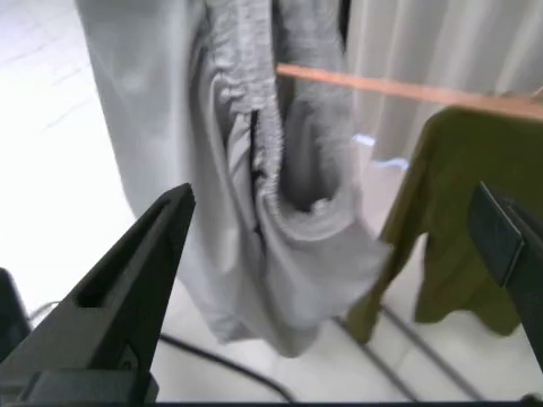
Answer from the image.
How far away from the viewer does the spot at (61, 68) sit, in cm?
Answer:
220.0
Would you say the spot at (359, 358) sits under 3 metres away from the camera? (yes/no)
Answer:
yes
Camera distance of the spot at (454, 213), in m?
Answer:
0.503
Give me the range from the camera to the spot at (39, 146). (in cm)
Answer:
176.2
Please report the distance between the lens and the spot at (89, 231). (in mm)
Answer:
1454
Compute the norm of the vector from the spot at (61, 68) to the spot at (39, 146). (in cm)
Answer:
69.3
